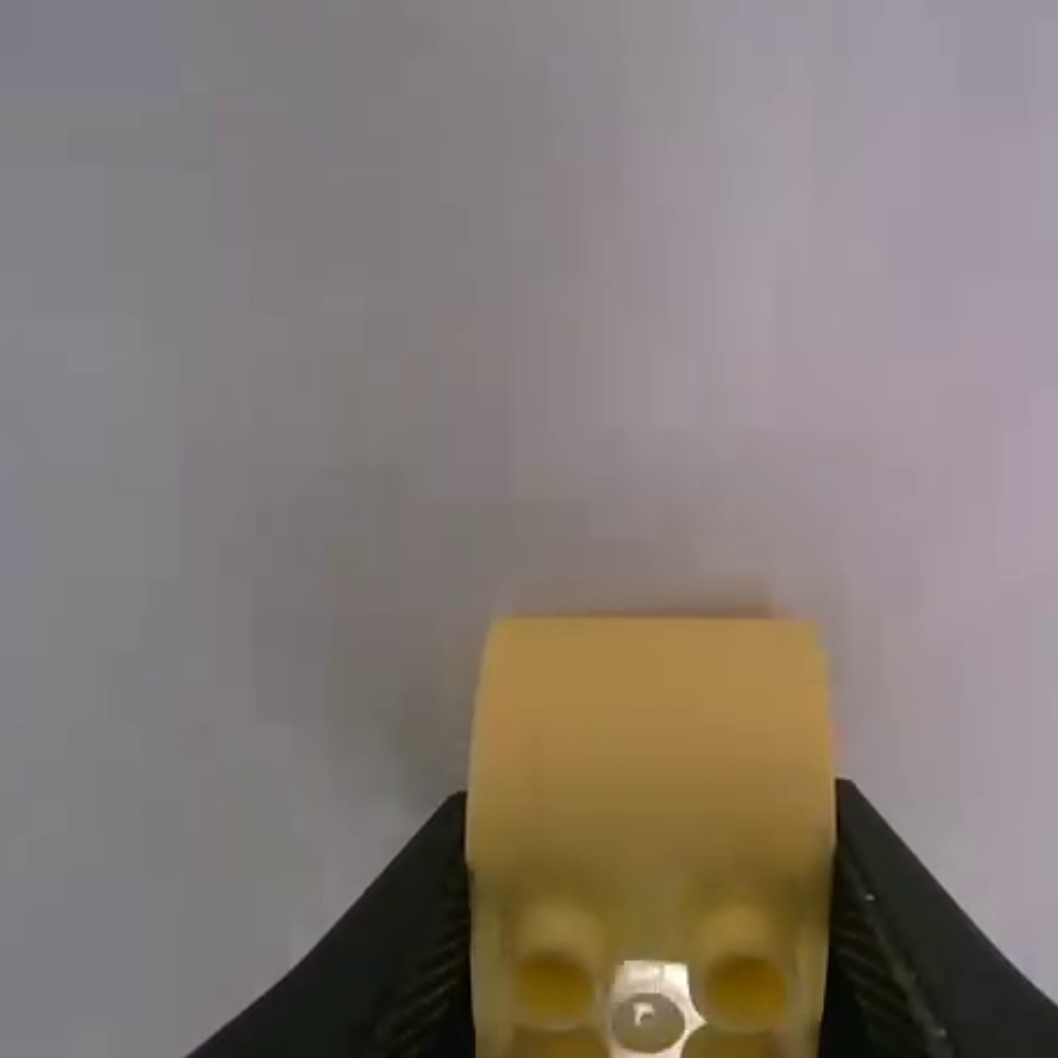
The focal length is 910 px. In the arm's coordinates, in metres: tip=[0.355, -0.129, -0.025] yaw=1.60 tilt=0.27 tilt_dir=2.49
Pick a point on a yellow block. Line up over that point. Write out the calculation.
Yellow block: at (648, 736)
Spot straight below the gripper: (648, 838)
Gap right in the picture ≈ -0.001 m
Gap up in the picture ≈ 0.019 m
Picture right, in the arm's axes = (cos(yaw), sin(yaw)) = (cos(1.60), sin(1.60)) = (-0.029, 1.000)
Picture up, in the arm's axes = (-sin(yaw), cos(yaw)) = (-1.000, -0.029)
Move = gap right × picture right + gap up × picture up = -0.001 × (-0.029, 1.000) + 0.019 × (-1.000, -0.029) = (-0.019, -0.002) m
Target = tip + move = (0.355, -0.129) + (-0.019, -0.002) = (0.336, -0.131) m
Distance to move = √((-0.019)² + (-0.002)²) = 0.019 m
Already lined up (within 0.02 m)? 0.019 < 0.02, so yes
